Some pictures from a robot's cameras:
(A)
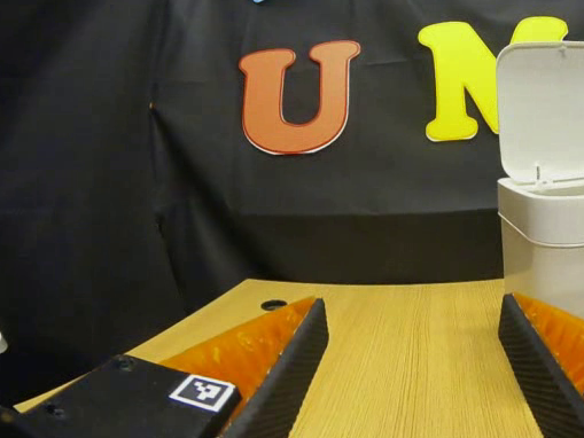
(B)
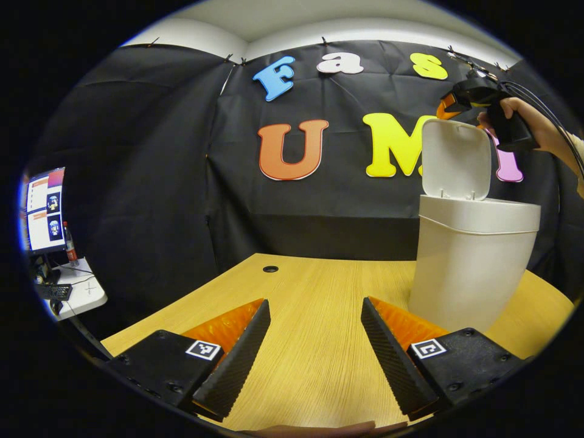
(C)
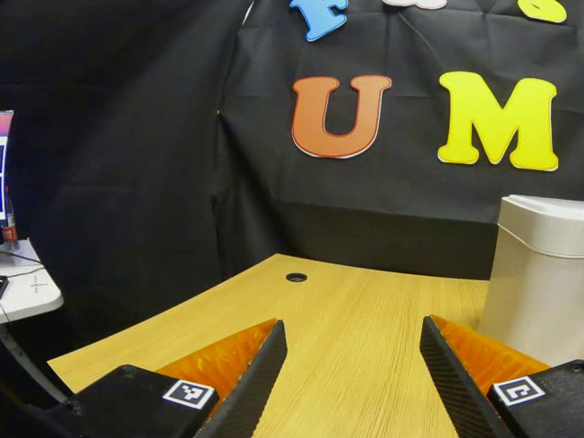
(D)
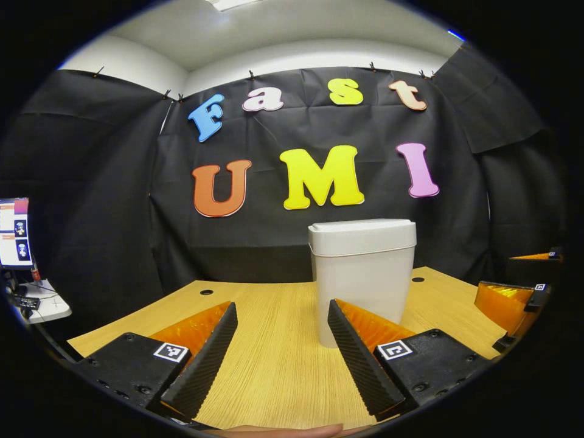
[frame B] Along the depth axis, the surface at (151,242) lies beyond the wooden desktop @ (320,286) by twelve centimetres.
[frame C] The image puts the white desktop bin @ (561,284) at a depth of nineteen centimetres.
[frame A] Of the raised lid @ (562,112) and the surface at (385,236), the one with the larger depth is the surface at (385,236).
